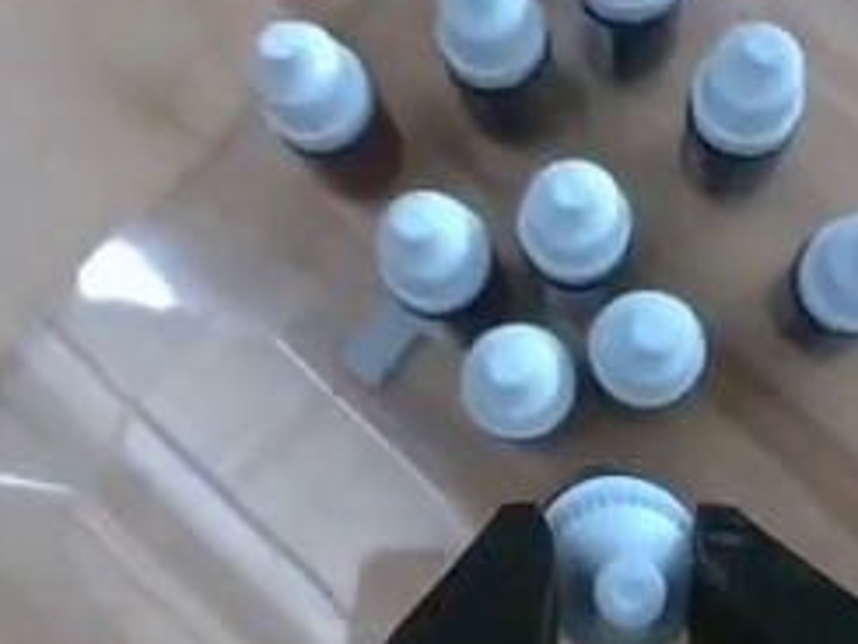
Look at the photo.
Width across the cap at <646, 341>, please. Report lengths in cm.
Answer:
1.7 cm.
